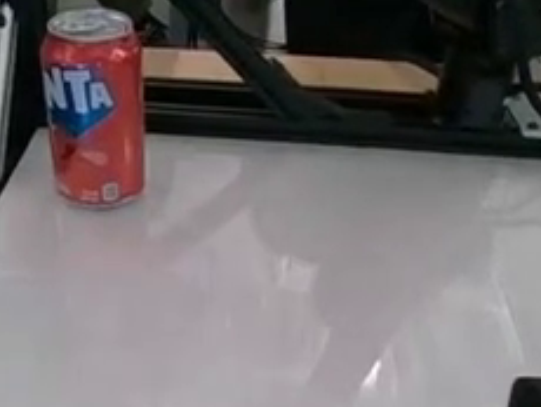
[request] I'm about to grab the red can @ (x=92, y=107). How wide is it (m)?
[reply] 0.063
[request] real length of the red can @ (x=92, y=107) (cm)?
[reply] 12.9
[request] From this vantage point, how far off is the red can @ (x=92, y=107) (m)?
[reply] 0.488
